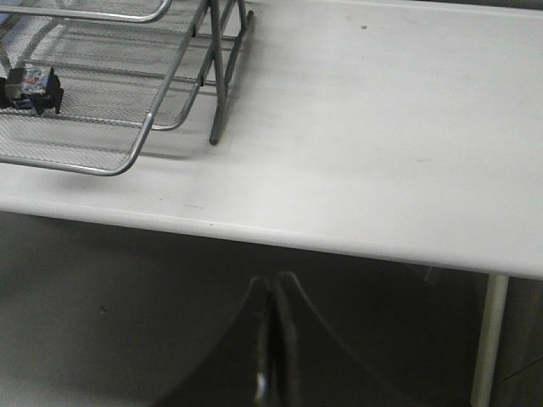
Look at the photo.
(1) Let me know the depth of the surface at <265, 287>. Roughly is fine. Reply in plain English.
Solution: 105 millimeters, roughly.
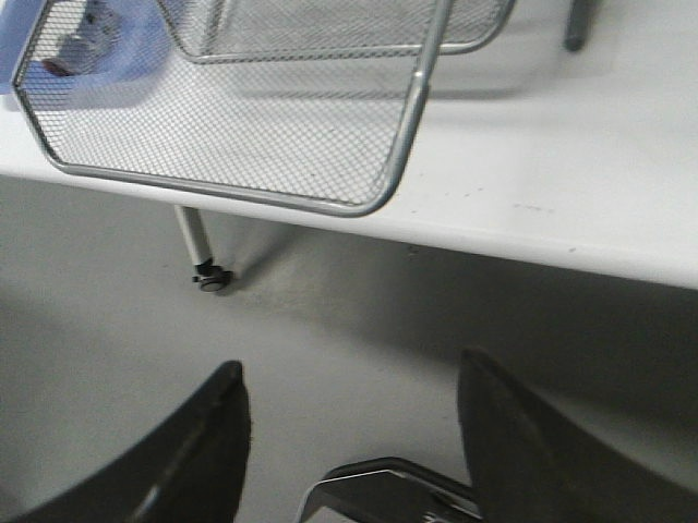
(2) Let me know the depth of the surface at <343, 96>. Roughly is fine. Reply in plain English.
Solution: 367 millimeters, roughly.
